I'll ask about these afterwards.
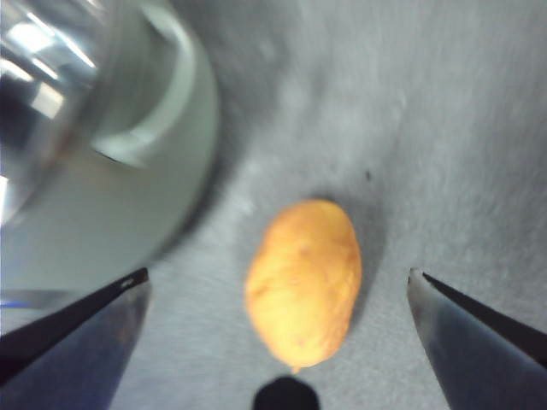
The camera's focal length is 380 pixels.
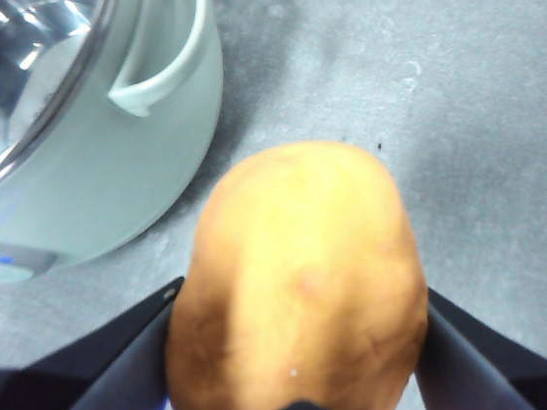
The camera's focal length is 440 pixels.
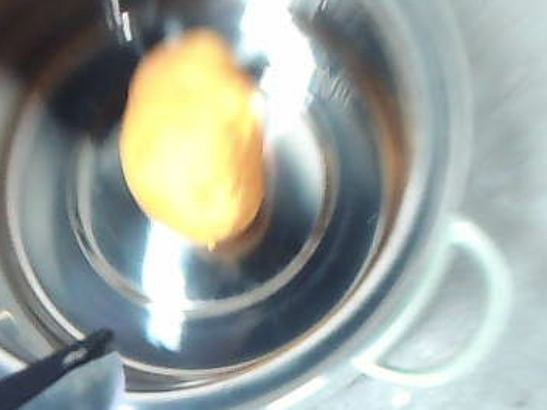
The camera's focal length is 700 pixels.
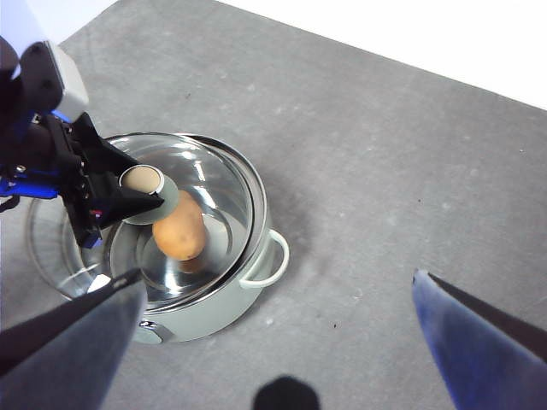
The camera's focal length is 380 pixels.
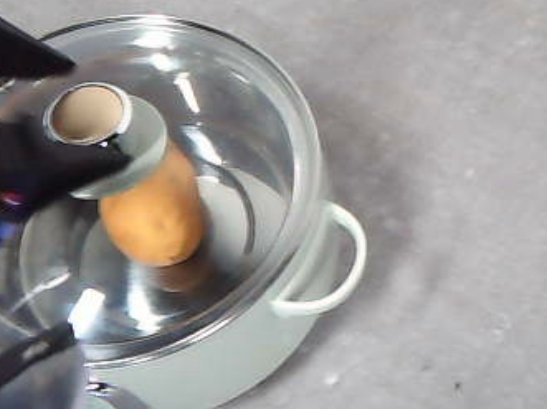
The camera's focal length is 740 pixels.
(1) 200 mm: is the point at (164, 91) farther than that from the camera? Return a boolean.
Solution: True
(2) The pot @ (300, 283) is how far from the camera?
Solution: Approximately 426 mm.
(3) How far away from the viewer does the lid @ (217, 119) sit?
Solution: Its depth is about 523 mm.
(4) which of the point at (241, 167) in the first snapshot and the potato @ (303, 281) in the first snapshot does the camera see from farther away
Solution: Probably the point at (241, 167) in the first snapshot.
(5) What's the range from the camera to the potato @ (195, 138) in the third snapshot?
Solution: Looks like 305 mm.
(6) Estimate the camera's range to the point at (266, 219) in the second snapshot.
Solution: Depth: 90 mm.
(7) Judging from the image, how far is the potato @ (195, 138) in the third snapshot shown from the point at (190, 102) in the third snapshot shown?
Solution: Approximately 16 mm.
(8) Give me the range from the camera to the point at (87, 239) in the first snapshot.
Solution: Approximately 204 mm.
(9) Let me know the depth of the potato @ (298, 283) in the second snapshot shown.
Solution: About 83 mm.
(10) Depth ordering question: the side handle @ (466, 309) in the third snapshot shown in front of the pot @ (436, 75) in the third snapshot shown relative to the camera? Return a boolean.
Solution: False
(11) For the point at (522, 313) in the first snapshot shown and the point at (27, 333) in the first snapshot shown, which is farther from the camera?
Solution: The point at (522, 313) in the first snapshot shown is the farther one.
